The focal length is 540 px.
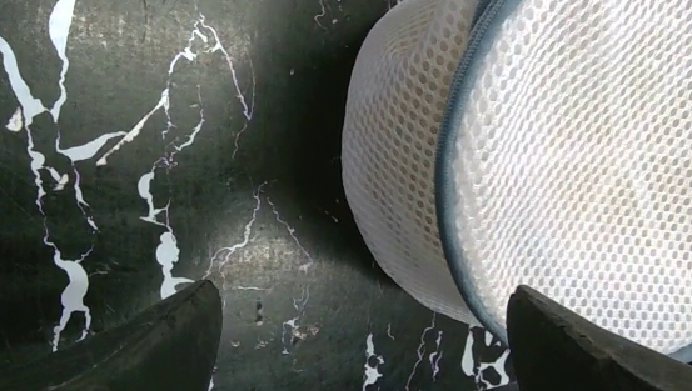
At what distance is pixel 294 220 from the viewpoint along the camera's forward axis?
0.23m

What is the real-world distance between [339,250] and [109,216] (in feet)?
0.32

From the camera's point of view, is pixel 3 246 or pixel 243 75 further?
pixel 243 75

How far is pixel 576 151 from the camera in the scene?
0.555ft

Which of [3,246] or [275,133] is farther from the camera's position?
[275,133]

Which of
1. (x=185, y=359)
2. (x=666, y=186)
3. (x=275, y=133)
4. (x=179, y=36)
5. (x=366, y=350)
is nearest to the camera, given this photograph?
(x=185, y=359)

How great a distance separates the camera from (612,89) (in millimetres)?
166

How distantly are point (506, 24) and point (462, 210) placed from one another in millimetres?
51

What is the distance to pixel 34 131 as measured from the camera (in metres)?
0.18

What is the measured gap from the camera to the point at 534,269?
0.566 ft

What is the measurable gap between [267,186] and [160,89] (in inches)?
2.16

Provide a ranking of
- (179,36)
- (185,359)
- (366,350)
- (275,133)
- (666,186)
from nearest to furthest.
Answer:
(185,359), (666,186), (179,36), (275,133), (366,350)

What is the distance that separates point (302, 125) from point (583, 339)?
6.20 inches

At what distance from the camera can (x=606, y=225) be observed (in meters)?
0.18

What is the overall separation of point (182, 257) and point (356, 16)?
125mm

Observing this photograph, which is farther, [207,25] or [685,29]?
[207,25]

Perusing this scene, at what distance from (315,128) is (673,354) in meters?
0.17

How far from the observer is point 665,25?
16.4 centimetres

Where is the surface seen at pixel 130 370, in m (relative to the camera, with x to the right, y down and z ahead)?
(-0.037, 0.030, 0.094)

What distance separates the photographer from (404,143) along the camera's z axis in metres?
0.16

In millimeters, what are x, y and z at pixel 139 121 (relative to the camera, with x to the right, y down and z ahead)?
(-74, -26, 200)

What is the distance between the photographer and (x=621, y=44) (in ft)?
0.53

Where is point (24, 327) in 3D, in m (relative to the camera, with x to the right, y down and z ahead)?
(-0.112, 0.046, 0.189)
